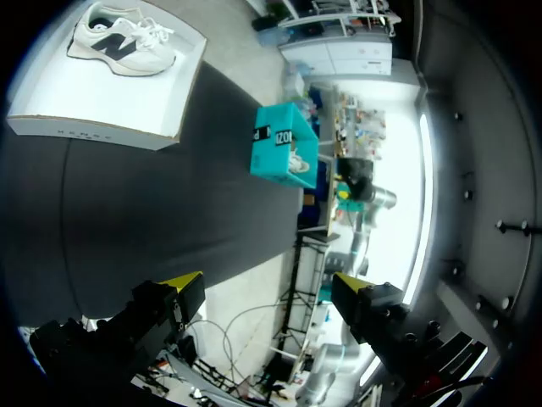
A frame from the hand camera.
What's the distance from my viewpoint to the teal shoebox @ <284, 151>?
0.594 m
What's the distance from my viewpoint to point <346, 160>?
2.665 m
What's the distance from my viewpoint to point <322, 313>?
2.919 m
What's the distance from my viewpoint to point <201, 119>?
0.432 m
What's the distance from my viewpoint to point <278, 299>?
3.102 m
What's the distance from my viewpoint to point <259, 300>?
2.443 m
